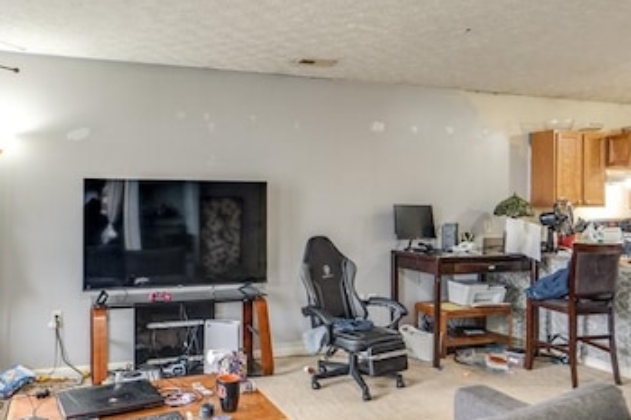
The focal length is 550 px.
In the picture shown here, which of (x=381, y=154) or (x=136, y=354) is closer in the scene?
(x=136, y=354)

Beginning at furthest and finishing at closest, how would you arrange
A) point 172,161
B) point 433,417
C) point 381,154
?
point 381,154, point 172,161, point 433,417

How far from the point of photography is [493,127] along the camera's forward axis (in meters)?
5.77

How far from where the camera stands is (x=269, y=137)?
471cm

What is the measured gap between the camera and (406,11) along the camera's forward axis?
3.14m

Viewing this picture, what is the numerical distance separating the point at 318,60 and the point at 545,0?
1.69 metres

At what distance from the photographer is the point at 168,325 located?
4.16 m

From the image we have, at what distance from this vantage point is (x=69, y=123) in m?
3.95

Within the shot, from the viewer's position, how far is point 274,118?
4722 mm

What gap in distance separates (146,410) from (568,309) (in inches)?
125

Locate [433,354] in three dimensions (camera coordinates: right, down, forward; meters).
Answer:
(0.93, 1.17, 4.72)

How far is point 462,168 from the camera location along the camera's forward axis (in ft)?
18.4

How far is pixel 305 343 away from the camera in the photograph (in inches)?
174

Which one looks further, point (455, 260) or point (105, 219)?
point (455, 260)

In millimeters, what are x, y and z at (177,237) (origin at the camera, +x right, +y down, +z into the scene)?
(-1075, 204, 4137)

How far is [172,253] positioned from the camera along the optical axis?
4.11 m

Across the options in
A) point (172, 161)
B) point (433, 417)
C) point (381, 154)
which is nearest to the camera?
point (433, 417)

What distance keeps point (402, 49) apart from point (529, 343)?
2.56 m

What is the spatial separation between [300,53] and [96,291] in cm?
234

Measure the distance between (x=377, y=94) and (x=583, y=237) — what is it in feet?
7.52

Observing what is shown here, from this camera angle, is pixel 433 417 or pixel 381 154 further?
pixel 381 154

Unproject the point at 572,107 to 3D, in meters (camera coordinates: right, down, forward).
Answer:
(2.69, -1.12, 6.21)

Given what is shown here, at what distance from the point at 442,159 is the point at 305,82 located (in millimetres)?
1598
